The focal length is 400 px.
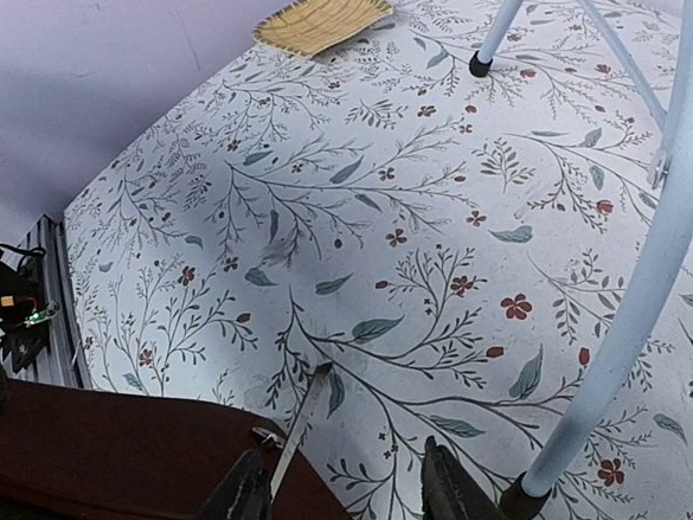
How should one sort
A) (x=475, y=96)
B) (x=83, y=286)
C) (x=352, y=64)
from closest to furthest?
1. (x=475, y=96)
2. (x=83, y=286)
3. (x=352, y=64)

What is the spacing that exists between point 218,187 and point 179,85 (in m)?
0.36

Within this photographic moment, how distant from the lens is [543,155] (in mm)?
263

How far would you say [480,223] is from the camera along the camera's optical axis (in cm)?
25.1

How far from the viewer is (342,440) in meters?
0.21

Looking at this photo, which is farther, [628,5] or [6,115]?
[6,115]

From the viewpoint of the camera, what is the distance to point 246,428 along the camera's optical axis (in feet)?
0.59

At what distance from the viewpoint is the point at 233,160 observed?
394 millimetres

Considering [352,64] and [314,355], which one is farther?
[352,64]

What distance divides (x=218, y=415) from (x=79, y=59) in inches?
23.64

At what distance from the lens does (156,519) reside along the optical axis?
87 mm

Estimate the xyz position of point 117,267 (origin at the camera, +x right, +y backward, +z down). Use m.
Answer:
(-0.236, -0.372, 0.007)

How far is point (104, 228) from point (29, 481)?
1.431ft

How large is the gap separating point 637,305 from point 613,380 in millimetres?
27

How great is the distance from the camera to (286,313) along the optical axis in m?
0.27

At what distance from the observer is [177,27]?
0.55m

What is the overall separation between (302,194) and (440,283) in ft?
0.47

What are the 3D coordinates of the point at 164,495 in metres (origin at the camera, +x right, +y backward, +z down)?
(-0.053, -0.095, 0.069)

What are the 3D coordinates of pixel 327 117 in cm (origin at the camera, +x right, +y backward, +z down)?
(-1.8, -37.8, -13.9)

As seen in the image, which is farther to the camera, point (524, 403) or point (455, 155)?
point (455, 155)

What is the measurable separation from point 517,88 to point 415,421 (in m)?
0.28

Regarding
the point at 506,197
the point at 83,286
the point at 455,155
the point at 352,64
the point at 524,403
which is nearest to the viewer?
the point at 524,403

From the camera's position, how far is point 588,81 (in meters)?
0.29
